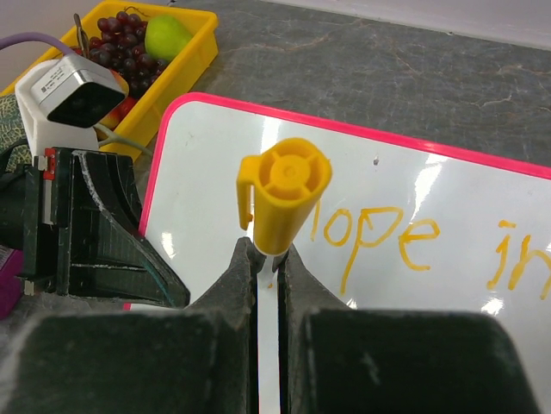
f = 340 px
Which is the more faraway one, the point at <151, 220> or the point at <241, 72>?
point at <241, 72>

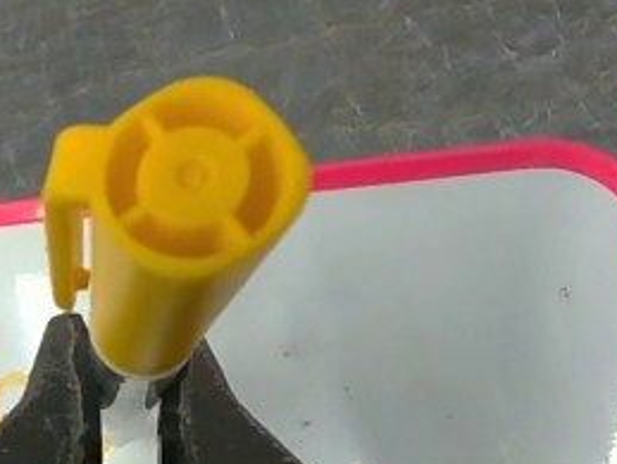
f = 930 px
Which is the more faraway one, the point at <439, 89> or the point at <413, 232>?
point at <439, 89>

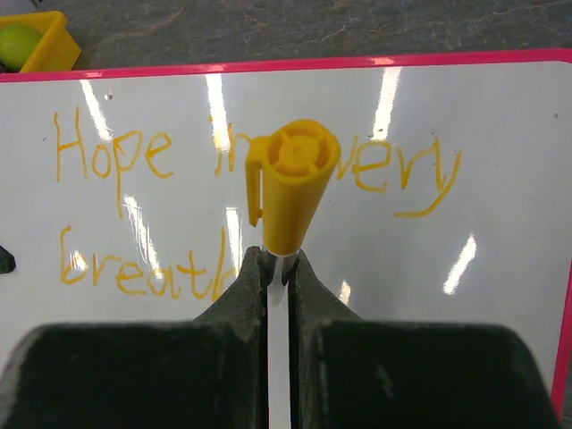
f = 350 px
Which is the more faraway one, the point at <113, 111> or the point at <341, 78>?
point at <113, 111>

